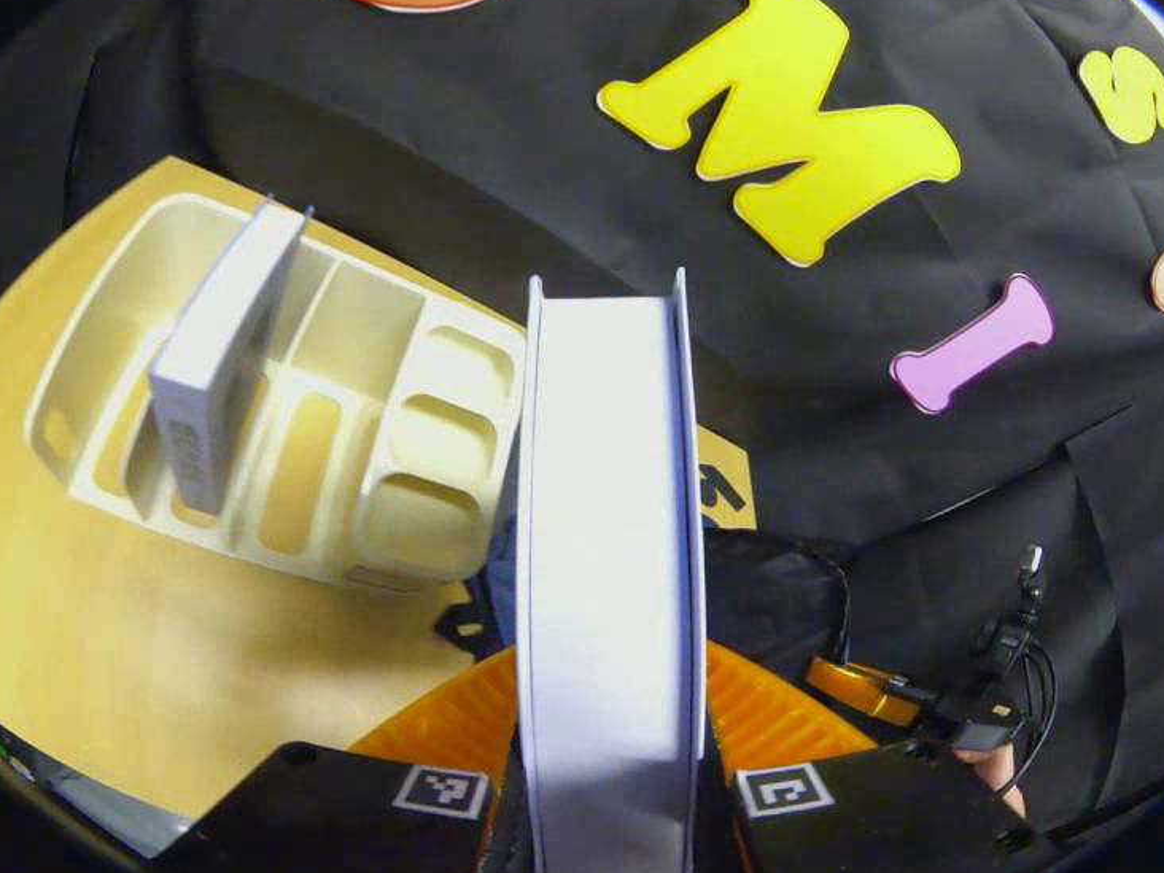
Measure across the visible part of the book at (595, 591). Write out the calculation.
Physical size ~ 4.0 cm
Opposite edges: (516, 591), (702, 591)
Apparent size = 702 - 516 = 186 px
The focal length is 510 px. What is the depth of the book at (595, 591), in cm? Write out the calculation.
Distance from the camera = focal length * physical size / apparent size = 510 * 4.0 / 186 = 11.0 cm
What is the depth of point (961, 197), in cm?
46.4
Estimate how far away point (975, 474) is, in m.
0.81
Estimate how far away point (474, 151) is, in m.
0.47
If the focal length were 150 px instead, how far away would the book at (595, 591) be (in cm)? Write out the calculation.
Distance from the camera = focal length * physical size / apparent size = 150 * 4.0 / 186 = 3.2 cm
